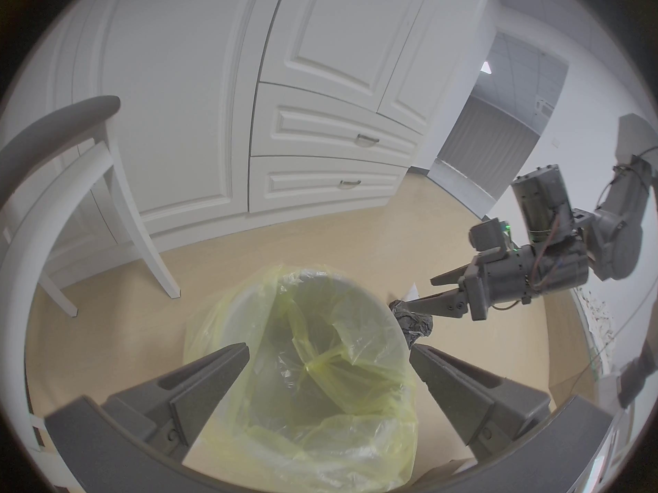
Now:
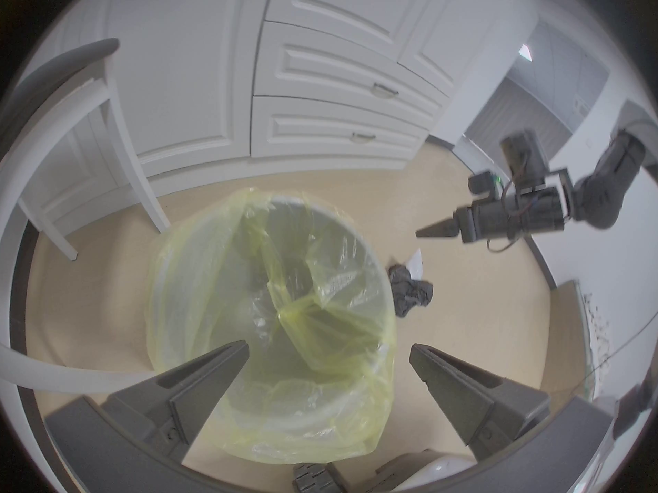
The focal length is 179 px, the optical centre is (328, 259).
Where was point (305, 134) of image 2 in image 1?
[299, 187]
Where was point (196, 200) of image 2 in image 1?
[199, 257]
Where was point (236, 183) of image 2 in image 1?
[236, 237]
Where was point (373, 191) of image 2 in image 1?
[363, 232]
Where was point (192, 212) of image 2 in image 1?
[196, 269]
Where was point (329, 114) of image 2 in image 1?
[319, 167]
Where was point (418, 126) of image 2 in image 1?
[398, 165]
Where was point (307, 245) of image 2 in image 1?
[328, 307]
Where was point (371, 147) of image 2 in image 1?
[357, 191]
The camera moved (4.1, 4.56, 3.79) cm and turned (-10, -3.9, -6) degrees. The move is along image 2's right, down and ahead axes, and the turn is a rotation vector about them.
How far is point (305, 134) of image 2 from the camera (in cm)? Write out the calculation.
Match in image 1: (299, 187)
Lens distortion: too large to triangulate
Depth ≈ 48.2 cm
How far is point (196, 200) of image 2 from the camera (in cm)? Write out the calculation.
Match in image 1: (199, 257)
Lens distortion: too large to triangulate
Depth ≈ 43.7 cm
